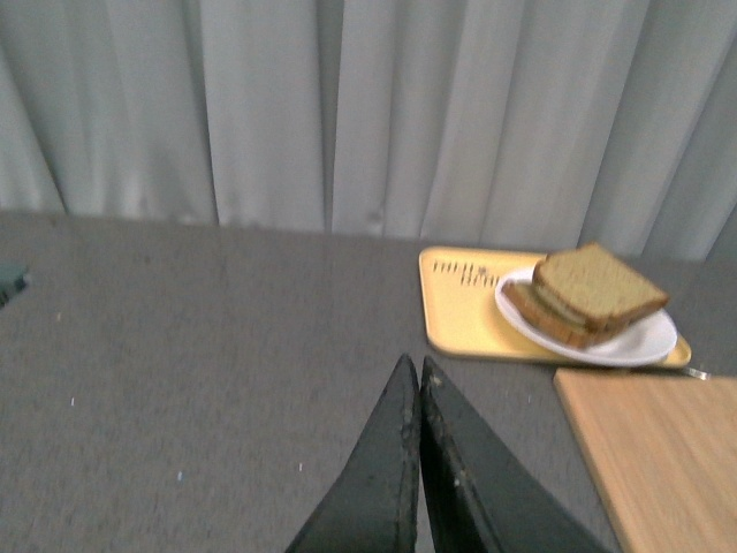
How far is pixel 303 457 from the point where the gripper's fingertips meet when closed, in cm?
32.9

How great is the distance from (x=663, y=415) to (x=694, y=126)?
43.5 centimetres

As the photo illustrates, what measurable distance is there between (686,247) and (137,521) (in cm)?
84.6

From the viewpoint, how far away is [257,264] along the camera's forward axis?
0.66 meters

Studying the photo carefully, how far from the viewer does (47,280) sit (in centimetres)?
60.0

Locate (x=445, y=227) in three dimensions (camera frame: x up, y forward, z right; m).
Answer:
(0.089, 0.728, 0.122)

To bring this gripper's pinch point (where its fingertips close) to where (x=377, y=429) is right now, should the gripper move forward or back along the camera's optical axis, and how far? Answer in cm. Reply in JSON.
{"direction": "back", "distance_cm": 2.7}

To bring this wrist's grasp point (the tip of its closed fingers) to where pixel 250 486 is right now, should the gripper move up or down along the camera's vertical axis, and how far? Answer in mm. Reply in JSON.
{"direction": "down", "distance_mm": 146}

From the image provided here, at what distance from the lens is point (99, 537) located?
33.1 centimetres

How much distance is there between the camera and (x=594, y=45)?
575 mm

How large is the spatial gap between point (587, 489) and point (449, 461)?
0.39 metres

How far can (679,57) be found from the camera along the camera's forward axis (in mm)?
592

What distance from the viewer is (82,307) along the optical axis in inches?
21.95

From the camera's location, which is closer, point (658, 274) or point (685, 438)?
point (685, 438)

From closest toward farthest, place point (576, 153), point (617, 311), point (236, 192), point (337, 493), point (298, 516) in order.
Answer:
point (337, 493), point (298, 516), point (617, 311), point (576, 153), point (236, 192)

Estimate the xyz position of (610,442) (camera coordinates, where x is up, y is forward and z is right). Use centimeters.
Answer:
(-14.4, 41.2, 21.9)

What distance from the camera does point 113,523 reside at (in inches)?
13.37

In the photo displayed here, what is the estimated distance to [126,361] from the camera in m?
0.48

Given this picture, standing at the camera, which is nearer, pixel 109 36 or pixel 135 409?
pixel 135 409

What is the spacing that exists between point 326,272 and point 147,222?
326 millimetres

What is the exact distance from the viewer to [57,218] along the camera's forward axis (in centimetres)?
74.4

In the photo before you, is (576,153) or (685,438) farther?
(576,153)

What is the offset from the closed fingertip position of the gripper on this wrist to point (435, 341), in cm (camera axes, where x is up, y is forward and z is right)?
(-4.7, 42.0, 6.7)

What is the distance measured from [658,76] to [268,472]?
68.1 centimetres

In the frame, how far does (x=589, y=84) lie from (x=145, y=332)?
63.7 cm

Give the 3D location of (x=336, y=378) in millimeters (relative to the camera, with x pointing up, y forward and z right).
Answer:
(-98, 478, -32)

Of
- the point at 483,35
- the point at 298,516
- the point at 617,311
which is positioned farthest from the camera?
the point at 483,35
